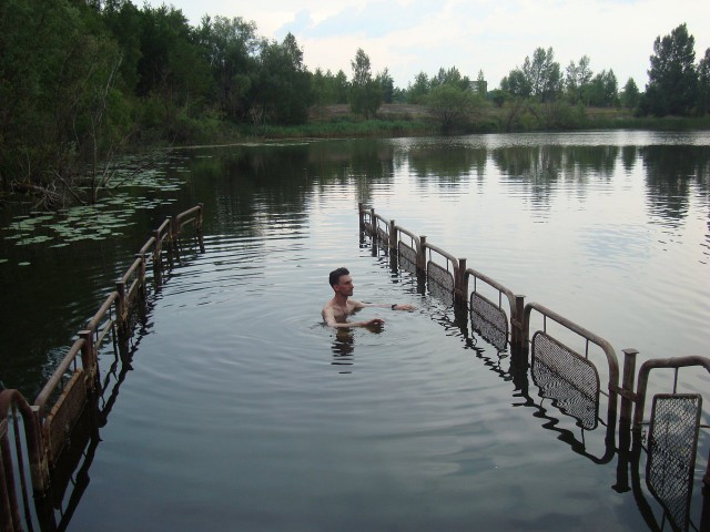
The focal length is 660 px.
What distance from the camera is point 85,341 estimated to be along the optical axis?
30.9ft

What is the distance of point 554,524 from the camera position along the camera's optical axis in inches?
268

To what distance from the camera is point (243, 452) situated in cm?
844

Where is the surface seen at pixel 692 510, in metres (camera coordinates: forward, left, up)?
(6.99, -3.57, -2.59)

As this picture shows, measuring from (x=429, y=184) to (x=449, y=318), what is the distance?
27.8 metres

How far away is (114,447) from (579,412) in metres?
6.37

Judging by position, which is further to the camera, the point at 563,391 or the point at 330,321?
the point at 330,321

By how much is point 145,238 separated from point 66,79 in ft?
47.6

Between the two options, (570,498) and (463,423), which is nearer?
(570,498)

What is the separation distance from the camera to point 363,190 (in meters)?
39.2

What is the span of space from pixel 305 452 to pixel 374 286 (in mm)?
8329

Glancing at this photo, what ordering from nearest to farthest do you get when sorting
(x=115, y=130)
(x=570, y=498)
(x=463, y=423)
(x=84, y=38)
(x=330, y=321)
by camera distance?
1. (x=570, y=498)
2. (x=463, y=423)
3. (x=330, y=321)
4. (x=84, y=38)
5. (x=115, y=130)

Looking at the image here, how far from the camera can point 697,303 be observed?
48.0ft

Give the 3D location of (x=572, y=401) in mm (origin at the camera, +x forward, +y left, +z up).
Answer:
(9562, -3156, -1968)

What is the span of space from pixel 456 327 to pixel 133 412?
639 centimetres

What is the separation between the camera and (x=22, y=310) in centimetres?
1467

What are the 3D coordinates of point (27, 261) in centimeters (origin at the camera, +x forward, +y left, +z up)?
(2009, 997, 15)

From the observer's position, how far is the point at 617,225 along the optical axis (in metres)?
24.8

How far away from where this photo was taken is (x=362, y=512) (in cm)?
709

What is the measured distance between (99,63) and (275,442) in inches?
1193

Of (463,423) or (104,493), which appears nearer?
(104,493)

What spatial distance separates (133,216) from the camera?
28.9 metres

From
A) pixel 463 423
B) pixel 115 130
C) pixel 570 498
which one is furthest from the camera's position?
pixel 115 130
